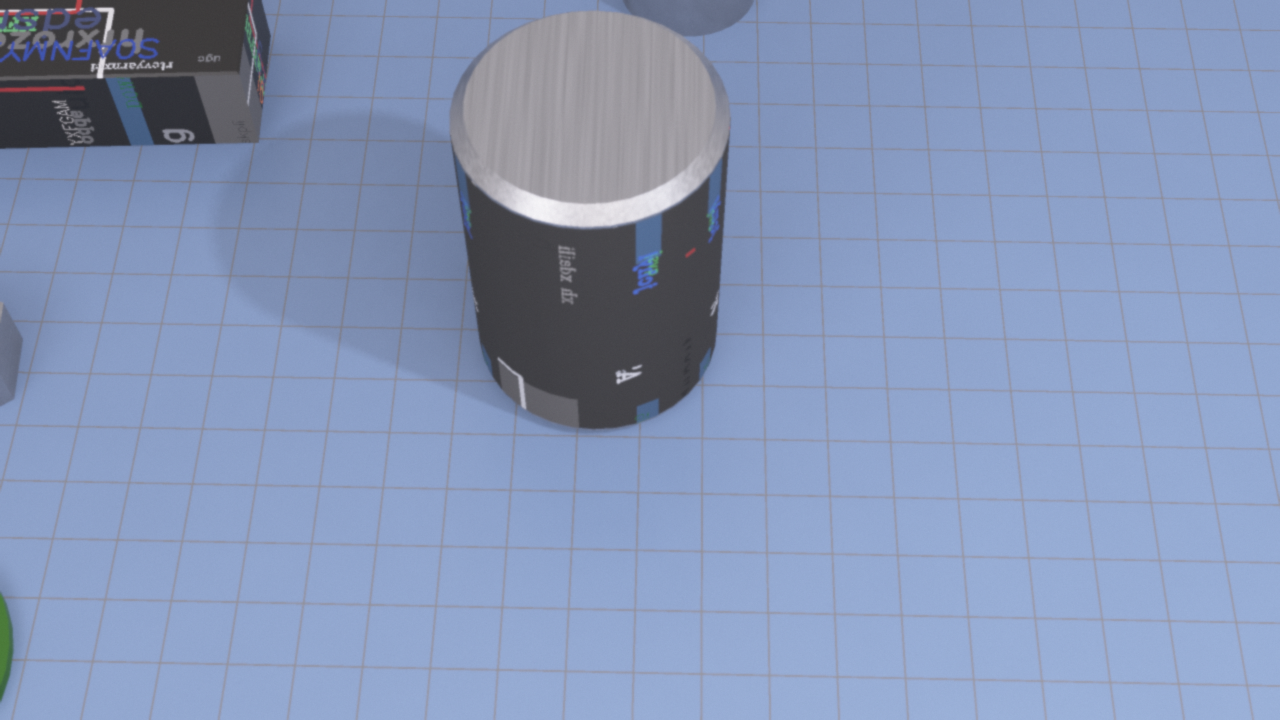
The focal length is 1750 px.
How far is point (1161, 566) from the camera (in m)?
0.505
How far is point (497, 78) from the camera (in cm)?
46.1
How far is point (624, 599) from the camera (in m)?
0.500
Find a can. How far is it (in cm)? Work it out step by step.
Location: (593, 214)
Edges: (465, 238), (724, 201)
Apparent size = √((724 - 465)² + (238 - 201)²) = 262 px
Actual size ≈ 7.1 cm
Distance = focal length × actual size / apparent size = 1750 × 7.1 / 262 = 47.4 cm
